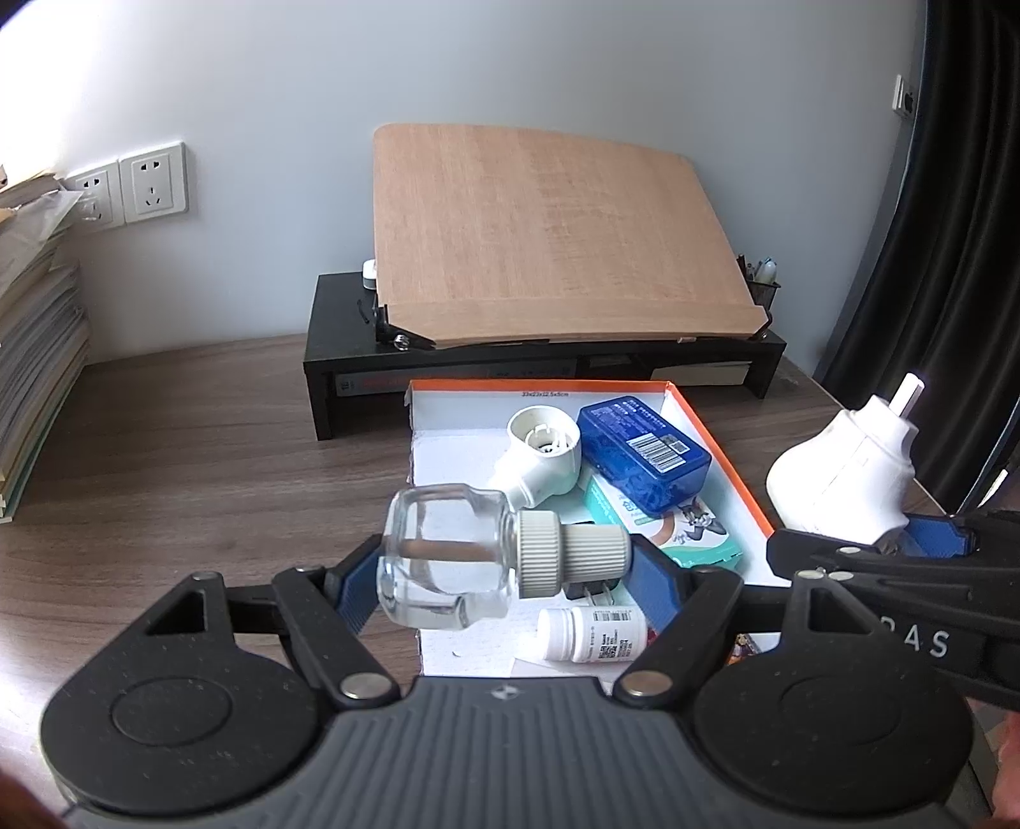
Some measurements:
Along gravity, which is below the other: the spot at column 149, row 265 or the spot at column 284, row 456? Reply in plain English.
It's the spot at column 284, row 456.
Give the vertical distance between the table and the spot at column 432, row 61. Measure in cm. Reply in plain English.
Its height is 31.5cm.
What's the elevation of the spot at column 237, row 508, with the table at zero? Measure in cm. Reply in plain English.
It's 0.0cm up.
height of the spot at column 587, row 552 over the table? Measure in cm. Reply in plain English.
It's 15.1cm up.
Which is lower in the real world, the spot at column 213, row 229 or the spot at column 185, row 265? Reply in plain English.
It's the spot at column 185, row 265.
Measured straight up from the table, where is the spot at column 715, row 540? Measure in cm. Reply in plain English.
Its height is 3.4cm.
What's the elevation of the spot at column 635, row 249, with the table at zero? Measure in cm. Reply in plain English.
It's 13.9cm up.
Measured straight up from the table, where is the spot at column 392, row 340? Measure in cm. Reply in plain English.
It's 8.5cm up.
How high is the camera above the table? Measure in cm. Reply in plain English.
The camera is at 25.7cm.
